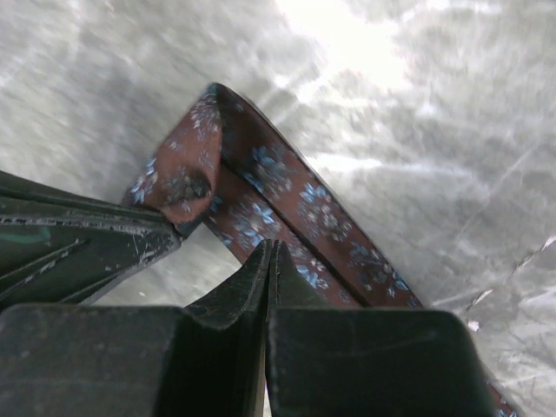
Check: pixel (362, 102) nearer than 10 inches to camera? Yes.
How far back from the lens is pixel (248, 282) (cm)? Around 9.6 centimeters.
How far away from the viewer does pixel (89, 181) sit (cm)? Around 22.9 centimeters.
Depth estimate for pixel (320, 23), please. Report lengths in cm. Around 16.0 centimeters.
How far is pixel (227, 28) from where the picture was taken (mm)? Around 175 millimeters.
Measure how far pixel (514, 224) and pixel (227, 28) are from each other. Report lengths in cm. Around 17.0 centimeters.
